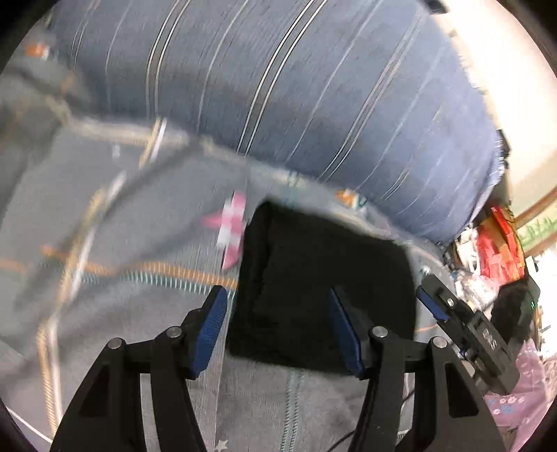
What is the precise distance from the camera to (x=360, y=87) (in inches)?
9.70

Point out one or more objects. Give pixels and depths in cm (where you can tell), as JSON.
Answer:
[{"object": "black pants", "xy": [324, 289]}, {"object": "big blue striped pillow", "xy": [313, 104], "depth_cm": 26.2}]

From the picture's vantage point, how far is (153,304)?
14.8cm

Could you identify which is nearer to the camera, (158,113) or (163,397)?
(163,397)

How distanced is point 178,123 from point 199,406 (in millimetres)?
333

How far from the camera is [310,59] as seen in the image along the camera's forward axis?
0.702 feet

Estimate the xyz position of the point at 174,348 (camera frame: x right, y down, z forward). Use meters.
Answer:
(-0.037, 0.042, 0.063)

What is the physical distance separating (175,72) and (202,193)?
17.3cm

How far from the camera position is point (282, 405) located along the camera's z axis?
15.1 cm

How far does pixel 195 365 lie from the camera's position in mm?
61

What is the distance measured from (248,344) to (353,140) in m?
0.321

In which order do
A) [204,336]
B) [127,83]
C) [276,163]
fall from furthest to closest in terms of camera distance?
1. [276,163]
2. [127,83]
3. [204,336]

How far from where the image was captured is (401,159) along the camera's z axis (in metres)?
0.340

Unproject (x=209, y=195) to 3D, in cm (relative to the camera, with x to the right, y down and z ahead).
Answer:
(-7.7, -4.3, 23.5)

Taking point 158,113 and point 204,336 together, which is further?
point 158,113

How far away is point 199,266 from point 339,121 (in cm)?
27.8

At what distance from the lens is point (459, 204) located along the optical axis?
451 millimetres

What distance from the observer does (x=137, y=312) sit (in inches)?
5.40
